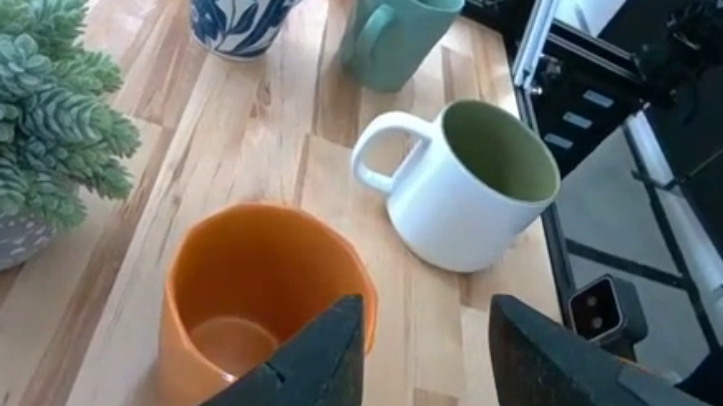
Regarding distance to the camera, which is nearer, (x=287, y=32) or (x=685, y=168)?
(x=287, y=32)

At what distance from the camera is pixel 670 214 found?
245.4 cm

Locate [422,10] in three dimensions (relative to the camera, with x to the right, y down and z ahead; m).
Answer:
(0.049, -0.154, 0.435)

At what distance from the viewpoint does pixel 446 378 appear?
1.114 ft

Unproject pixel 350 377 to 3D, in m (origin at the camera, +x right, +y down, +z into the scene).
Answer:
(-0.002, 0.027, 0.082)

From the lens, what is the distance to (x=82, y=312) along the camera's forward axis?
278 millimetres

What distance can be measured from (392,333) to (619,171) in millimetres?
2515

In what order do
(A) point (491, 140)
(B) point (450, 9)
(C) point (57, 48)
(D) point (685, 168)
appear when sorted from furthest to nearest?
(D) point (685, 168), (B) point (450, 9), (A) point (491, 140), (C) point (57, 48)

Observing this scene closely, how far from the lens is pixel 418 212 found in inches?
14.68

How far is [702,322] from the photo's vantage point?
2.041 meters

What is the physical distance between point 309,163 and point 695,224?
2.456 meters

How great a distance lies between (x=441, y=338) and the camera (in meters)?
0.357

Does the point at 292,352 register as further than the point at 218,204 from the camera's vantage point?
No

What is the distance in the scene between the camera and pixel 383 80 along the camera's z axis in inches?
19.59

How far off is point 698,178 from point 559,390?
2753mm

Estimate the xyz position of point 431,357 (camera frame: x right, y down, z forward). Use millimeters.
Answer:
(46, 101, 345)

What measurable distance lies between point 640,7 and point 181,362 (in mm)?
3241

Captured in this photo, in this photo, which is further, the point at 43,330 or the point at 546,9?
the point at 546,9

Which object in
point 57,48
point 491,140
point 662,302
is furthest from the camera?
point 662,302

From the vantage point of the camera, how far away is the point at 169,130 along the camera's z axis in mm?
377

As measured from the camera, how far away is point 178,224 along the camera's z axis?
13.11 inches

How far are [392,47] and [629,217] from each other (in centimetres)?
218.8

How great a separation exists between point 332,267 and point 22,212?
0.136 meters
